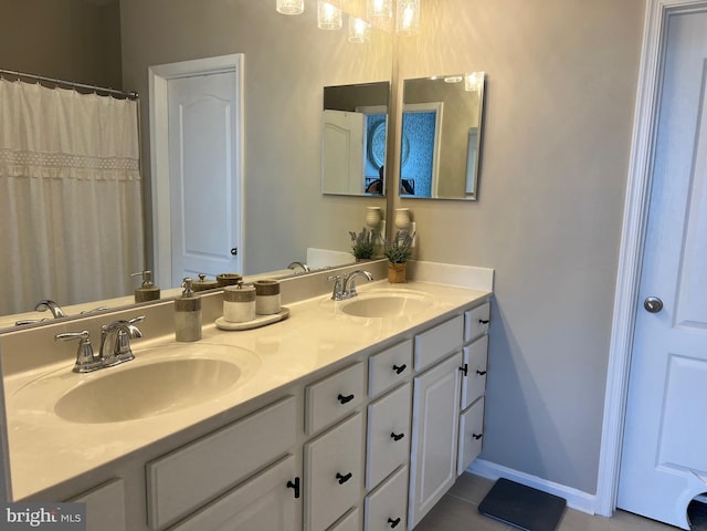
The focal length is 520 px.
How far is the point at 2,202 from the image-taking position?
48.5 inches

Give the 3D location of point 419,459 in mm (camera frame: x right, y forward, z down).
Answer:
(239, 1877, 705)

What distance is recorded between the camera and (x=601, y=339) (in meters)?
2.17

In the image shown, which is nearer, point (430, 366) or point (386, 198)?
point (430, 366)

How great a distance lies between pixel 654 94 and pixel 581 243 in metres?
0.62

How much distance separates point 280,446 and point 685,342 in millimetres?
1712

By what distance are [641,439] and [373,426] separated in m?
1.31

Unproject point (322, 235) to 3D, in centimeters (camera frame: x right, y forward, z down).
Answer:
(-14, 229, -13)

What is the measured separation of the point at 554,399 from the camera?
7.54 feet

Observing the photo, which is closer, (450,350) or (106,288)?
(106,288)

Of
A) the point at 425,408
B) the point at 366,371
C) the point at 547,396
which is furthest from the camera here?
the point at 547,396

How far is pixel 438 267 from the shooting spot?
8.25 feet

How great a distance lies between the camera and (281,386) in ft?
3.93

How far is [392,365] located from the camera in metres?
1.66

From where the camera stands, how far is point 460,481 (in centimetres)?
245

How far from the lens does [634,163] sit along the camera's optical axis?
2014 mm

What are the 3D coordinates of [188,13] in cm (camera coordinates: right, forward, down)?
(-53, 167, -81)

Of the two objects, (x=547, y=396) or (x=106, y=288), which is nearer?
(x=106, y=288)

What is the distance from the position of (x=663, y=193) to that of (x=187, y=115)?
1810 millimetres

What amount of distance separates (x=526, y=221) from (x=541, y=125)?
41cm

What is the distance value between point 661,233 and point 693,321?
1.20ft

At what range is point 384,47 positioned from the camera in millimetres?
2479

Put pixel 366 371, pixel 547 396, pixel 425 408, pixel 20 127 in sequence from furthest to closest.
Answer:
pixel 547 396, pixel 425 408, pixel 366 371, pixel 20 127
